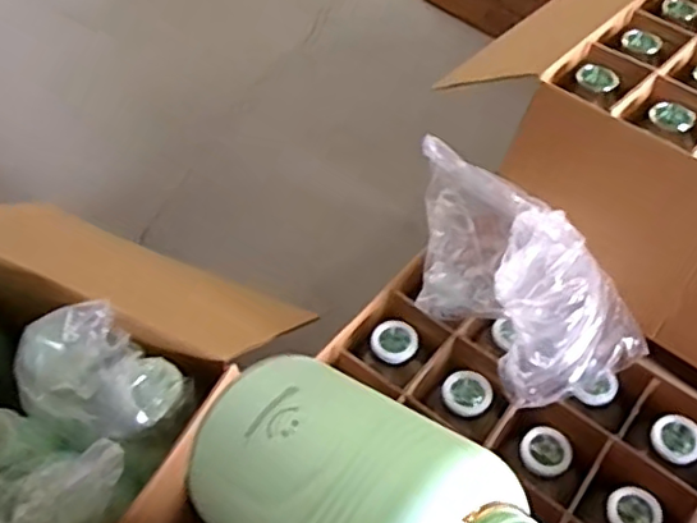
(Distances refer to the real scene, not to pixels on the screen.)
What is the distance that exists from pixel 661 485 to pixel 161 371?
57.3 cm

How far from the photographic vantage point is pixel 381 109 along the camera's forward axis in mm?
1539

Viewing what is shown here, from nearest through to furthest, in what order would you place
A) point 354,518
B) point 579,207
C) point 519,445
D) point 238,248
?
point 354,518, point 519,445, point 579,207, point 238,248

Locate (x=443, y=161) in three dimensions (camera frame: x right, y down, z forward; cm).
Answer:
(12.6, -13.2, 96.9)

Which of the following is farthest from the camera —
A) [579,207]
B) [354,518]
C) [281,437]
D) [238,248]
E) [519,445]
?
[238,248]

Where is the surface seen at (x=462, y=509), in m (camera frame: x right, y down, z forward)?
(0.057, 0.123, 0.362)

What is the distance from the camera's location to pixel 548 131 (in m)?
0.938

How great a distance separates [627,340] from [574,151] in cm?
25.1

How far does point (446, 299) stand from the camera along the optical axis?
3.021 feet

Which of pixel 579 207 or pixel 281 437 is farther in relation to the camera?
pixel 579 207

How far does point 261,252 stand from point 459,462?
1145 millimetres

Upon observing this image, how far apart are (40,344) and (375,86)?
3.111 ft

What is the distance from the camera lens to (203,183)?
1.519 meters

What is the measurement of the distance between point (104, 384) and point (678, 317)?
68.1cm

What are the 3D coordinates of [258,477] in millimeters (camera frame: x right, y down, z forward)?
(-49, 121, 415)

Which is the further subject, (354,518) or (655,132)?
(655,132)

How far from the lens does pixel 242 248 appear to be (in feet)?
4.916

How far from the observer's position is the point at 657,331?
91.4cm

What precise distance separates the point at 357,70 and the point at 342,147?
16.9 cm

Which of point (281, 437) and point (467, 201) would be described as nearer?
point (281, 437)

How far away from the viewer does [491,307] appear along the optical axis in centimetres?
89.8

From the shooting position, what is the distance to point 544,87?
0.925 meters

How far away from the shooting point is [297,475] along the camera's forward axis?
1.311 feet
